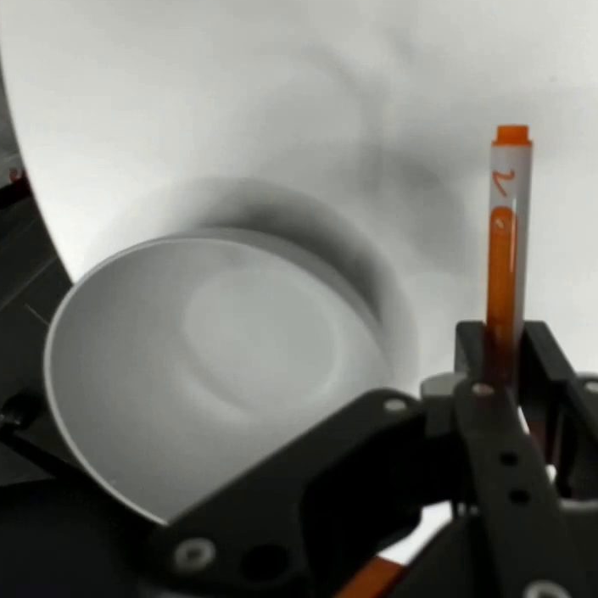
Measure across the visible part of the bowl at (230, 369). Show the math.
Actual size ≈ 15.9 cm
Opposite edges: (63, 438), (332, 269)
Size in the image = √((332 - 63)² + (438 - 269)²) = 318 px
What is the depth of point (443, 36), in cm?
28.1
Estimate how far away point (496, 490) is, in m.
0.090
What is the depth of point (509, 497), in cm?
8.8
